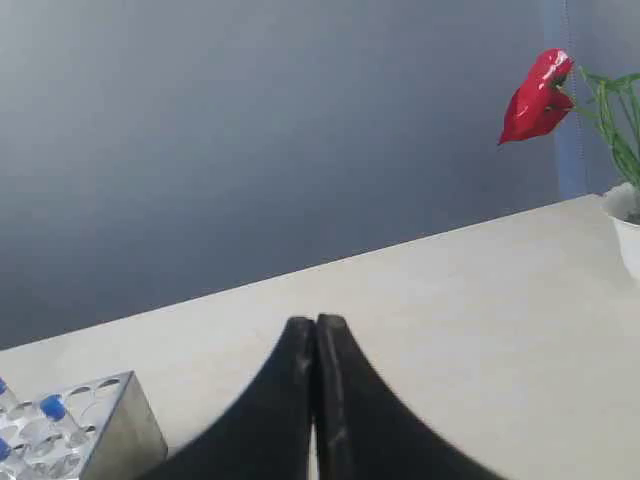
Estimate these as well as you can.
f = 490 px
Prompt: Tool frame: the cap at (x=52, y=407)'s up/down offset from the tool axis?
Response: Down 7.0 inches.

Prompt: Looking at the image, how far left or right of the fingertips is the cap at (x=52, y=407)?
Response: Left 7.4 inches.

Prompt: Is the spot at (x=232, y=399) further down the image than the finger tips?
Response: Yes.

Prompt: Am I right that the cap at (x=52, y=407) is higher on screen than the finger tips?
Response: No.

